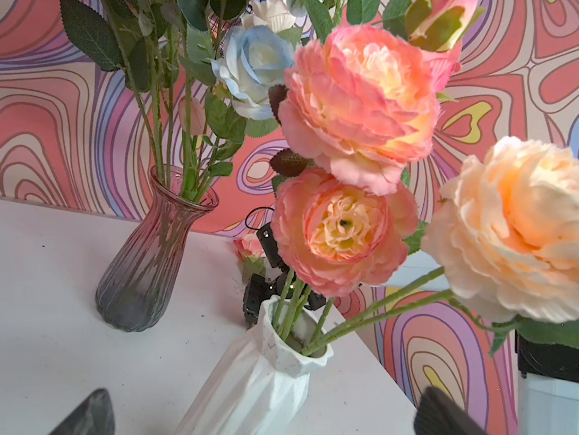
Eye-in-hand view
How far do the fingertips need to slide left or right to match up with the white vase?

11 mm to the left.

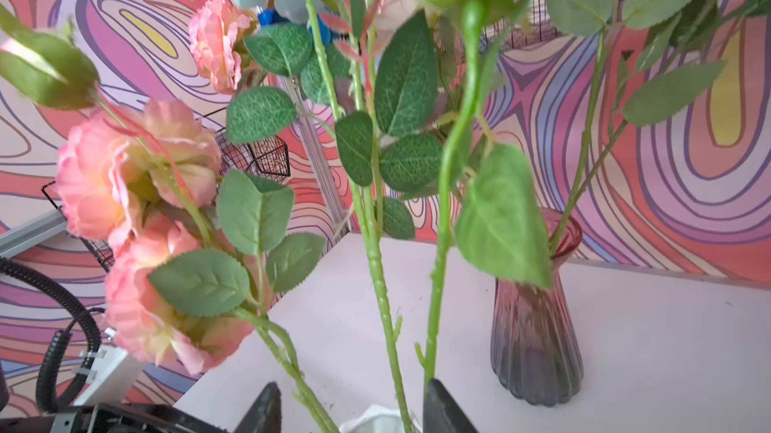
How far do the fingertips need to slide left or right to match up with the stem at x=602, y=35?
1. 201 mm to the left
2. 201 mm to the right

2

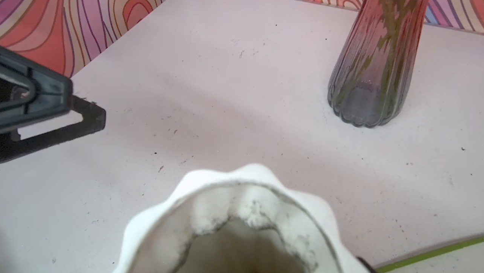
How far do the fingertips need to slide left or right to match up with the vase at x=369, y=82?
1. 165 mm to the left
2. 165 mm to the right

2

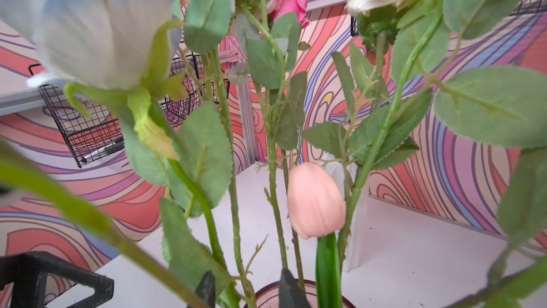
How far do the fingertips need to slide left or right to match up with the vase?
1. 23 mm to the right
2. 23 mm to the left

1

